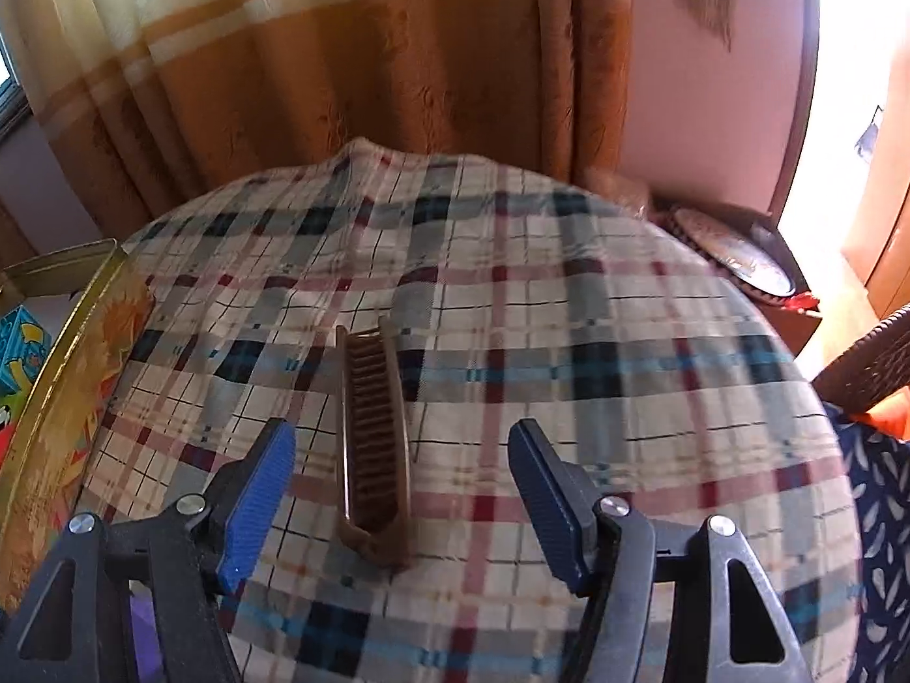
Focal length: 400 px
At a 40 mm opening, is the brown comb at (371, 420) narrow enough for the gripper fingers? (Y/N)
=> Y
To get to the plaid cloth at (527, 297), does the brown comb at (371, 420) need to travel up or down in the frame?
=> up
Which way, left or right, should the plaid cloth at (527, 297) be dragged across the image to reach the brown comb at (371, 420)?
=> left
